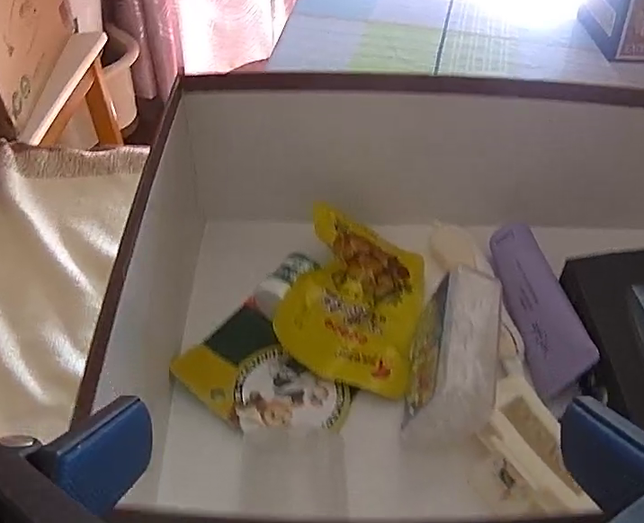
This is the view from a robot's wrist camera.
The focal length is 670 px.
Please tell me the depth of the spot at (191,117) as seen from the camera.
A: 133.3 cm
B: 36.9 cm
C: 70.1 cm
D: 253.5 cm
B
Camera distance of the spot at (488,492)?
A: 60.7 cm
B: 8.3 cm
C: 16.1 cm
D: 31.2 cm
D
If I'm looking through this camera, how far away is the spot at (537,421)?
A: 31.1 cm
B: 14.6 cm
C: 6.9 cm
A
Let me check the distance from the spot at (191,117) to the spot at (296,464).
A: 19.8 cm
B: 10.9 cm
A
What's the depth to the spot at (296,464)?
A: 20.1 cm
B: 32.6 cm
B
